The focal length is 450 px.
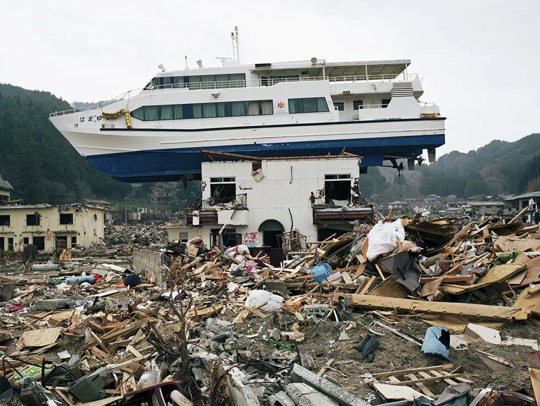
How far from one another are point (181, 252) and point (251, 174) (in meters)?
8.13

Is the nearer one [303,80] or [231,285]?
[231,285]

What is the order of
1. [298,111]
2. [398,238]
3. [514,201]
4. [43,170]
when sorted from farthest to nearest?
[43,170], [514,201], [298,111], [398,238]

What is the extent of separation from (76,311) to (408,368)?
6638mm

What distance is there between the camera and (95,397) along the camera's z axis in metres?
5.01

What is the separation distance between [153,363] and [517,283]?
6218 millimetres

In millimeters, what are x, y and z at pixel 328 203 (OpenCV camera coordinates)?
(2793, -1, 21356)

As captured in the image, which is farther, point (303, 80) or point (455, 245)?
point (303, 80)

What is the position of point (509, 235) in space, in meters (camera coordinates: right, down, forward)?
(5.93, 0.81, 11.05)

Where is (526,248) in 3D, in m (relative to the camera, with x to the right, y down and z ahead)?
(5.60, 1.00, 9.76)

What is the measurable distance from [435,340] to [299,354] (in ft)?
5.71

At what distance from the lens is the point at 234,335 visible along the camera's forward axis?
22.6 ft

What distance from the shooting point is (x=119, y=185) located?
69411mm

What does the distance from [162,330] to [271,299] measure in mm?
2104

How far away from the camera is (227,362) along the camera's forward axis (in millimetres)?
5664

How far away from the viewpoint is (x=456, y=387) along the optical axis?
4721 mm

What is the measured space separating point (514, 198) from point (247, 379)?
4560cm

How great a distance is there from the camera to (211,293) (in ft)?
34.0

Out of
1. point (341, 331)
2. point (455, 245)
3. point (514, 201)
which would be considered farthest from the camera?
point (514, 201)

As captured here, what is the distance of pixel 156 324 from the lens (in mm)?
7709

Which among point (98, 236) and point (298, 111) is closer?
point (298, 111)

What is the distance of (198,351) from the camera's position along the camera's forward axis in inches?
232

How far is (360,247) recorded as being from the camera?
10.5 meters
